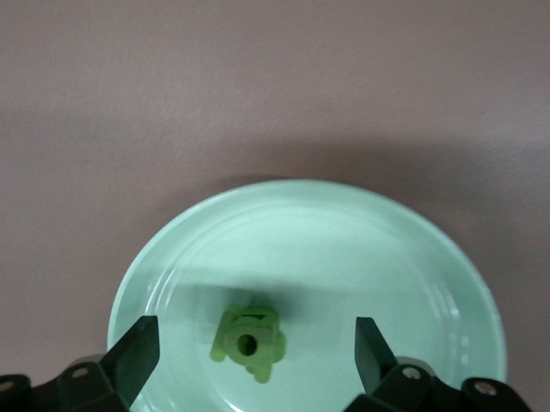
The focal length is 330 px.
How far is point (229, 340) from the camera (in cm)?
16.3
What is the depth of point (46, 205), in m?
0.189
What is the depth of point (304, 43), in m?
0.162
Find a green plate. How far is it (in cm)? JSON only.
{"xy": [327, 253], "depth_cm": 17.8}
